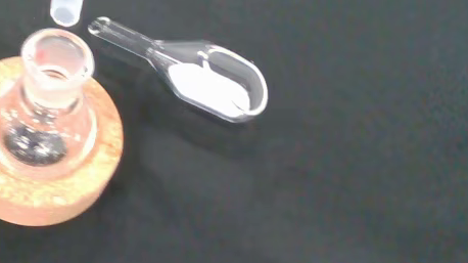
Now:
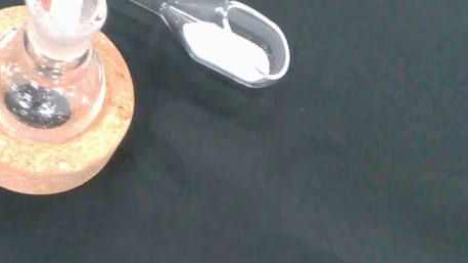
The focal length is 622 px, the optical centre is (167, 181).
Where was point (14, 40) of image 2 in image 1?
[13, 89]
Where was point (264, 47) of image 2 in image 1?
[243, 85]
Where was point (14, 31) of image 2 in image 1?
[13, 81]
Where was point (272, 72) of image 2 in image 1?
[251, 107]
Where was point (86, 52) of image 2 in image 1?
[76, 100]
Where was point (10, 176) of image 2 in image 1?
[10, 210]
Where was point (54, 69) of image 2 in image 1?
[49, 114]
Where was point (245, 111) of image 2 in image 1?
[227, 143]
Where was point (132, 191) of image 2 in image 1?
[123, 221]
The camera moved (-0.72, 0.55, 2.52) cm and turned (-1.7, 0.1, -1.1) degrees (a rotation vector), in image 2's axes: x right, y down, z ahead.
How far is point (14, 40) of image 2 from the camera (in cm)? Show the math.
Match in image 1: (13, 89)
Lens distortion: small
Without the rotation = (13, 89) rotated by (1.7, -0.1, 1.1) degrees = (13, 67)
Parallax in y = 67 - 40 = 27 px
Pixels from centre = 67 - 181 = -114 px
Depth = (focal length · move down - pixels from centre · move ahead) / parallax = (622 · 0.55 - (-114) · 2.52) / 27 = (342.1 - (-287.28)) / 27 = 629.38 / 27 = 23.3 cm
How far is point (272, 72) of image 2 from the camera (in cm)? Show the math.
Match in image 1: (251, 107)
Lens distortion: small
Without the rotation = (251, 107) rotated by (1.7, -0.1, 1.1) degrees = (252, 90)
Parallax in x = 252 - 272 = -20 px
Pixels from centre = 252 - 167 = 85 px
Depth = (focal length · move right - pixels from centre · move ahead) / parallax = (622 · (-0.72) - 85 · 2.52) / (-20) = (-447.84 - 214.2) / (-20) = -662.04 / (-20) = 33.1 cm
